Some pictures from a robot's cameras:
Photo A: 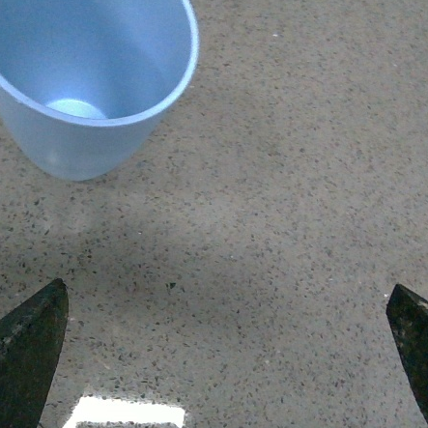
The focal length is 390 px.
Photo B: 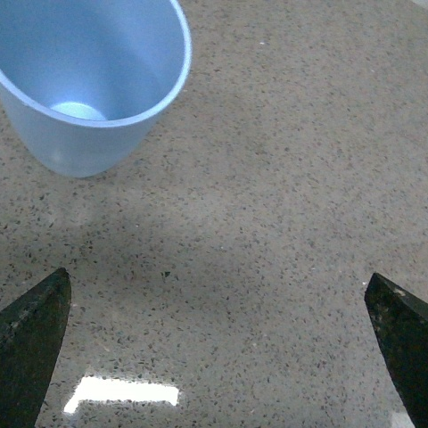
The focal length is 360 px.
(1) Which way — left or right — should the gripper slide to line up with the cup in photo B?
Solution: left
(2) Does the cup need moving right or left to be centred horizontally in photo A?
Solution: right
